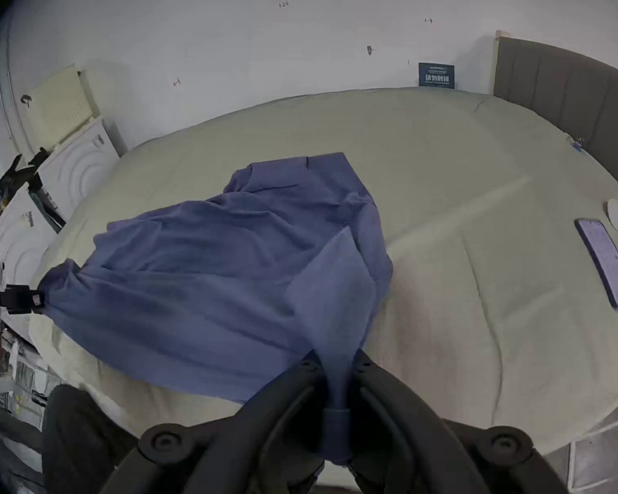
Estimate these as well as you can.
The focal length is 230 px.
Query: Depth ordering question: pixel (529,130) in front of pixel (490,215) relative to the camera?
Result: no
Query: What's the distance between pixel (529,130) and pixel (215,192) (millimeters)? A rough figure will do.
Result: 774 mm
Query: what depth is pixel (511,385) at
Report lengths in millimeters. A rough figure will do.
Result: 123 mm
